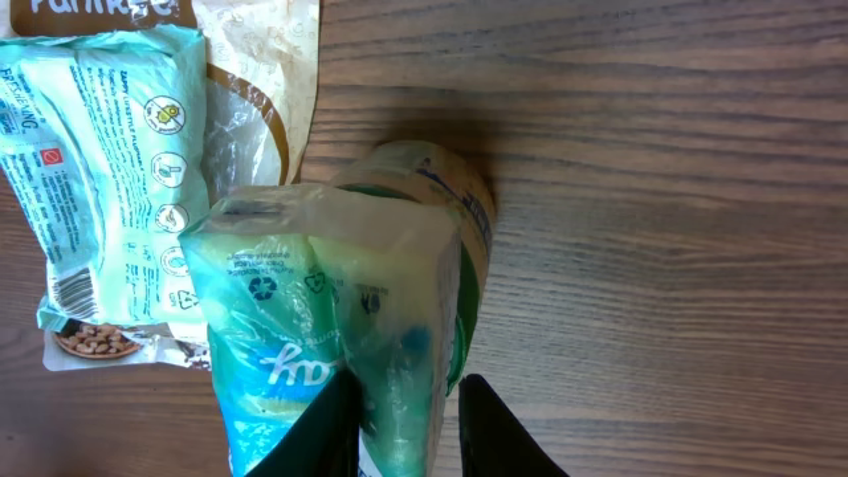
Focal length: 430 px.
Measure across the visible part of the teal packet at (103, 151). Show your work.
Actual span ≈ 11.3 cm
Edges: (100, 35), (108, 321)
Apparent span = √((108 - 100)² + (321 - 35)²) = 286 px
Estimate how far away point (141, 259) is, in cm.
17.2
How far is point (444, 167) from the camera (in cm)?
14.8
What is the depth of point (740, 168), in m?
0.150
